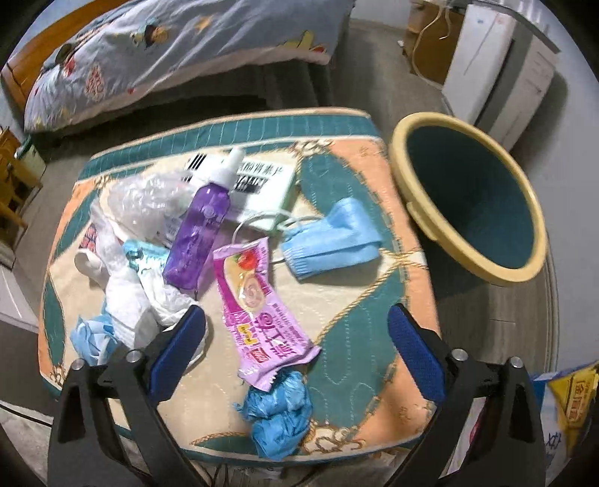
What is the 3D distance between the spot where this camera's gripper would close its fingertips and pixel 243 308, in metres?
0.06

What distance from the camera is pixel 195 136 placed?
0.27 meters

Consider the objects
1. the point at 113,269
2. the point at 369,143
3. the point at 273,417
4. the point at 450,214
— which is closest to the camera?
the point at 273,417

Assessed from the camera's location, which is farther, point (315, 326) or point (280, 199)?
point (280, 199)

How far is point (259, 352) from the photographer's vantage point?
0.473 feet

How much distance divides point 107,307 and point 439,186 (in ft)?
1.63

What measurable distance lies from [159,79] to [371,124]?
51.9cm

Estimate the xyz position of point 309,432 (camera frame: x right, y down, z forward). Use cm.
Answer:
(1.0, 14.3, 13.3)

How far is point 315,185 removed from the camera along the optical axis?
23.1 cm

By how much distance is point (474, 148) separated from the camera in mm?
265

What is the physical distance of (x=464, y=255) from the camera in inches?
6.38

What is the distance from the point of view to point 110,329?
5.11 inches

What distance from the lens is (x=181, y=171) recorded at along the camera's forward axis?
0.23 m

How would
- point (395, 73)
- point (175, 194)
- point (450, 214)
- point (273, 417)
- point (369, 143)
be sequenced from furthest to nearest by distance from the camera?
point (395, 73), point (450, 214), point (369, 143), point (175, 194), point (273, 417)

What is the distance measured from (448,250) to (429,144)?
20.7 cm

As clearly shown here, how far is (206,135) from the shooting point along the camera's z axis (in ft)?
0.90

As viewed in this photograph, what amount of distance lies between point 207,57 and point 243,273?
455 mm

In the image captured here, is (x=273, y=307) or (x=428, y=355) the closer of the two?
(x=428, y=355)

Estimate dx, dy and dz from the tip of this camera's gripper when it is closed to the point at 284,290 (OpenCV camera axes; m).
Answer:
(-0.011, 0.000, 0.058)

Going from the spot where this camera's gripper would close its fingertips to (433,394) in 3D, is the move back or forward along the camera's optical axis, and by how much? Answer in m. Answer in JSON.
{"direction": "back", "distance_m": 0.070}

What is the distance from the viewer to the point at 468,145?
267 mm

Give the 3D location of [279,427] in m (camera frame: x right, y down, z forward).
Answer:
(-0.011, 0.122, 0.119)

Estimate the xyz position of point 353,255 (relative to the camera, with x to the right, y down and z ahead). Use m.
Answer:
(0.043, 0.008, 0.170)

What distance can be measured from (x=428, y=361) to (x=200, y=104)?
967 mm

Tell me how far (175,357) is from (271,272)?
12.5 centimetres

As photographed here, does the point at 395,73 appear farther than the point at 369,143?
Yes

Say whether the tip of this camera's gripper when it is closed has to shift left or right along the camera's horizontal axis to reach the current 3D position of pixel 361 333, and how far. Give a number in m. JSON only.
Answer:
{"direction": "right", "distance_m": 0.051}
